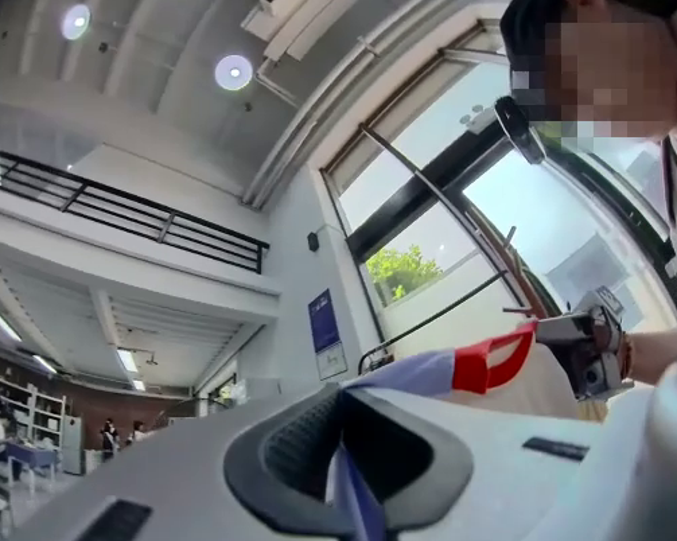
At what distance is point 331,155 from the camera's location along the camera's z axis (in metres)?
3.09

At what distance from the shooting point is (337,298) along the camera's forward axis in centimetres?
156.2

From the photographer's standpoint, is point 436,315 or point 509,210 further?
point 509,210

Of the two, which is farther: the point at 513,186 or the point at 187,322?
the point at 187,322

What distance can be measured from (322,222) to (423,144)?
1374 mm

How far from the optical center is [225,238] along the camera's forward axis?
2.64 meters

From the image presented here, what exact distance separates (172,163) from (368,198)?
332.4 centimetres

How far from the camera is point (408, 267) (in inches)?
63.57

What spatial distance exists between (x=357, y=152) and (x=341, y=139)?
34.1 centimetres

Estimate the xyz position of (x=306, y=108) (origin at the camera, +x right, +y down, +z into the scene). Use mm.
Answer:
(-475, -2432, 2608)

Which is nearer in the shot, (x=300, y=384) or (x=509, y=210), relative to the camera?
(x=509, y=210)

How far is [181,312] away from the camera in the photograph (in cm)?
222.4

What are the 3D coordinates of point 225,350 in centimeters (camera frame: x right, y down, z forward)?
(-199.1, 138.5, 313.8)

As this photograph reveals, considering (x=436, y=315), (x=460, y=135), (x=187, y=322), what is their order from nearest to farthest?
(x=436, y=315) < (x=460, y=135) < (x=187, y=322)

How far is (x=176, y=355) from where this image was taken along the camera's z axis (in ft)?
9.94

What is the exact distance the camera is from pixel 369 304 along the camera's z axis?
1.64 metres

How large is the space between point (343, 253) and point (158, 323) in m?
2.74

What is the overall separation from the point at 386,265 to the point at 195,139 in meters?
4.50

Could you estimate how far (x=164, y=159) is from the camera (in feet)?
8.58

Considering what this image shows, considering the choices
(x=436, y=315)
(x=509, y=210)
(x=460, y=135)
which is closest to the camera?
(x=436, y=315)

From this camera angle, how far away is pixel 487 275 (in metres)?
1.13

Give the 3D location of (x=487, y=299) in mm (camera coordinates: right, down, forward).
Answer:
(926, 167, 1087)

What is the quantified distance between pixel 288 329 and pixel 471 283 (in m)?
1.66
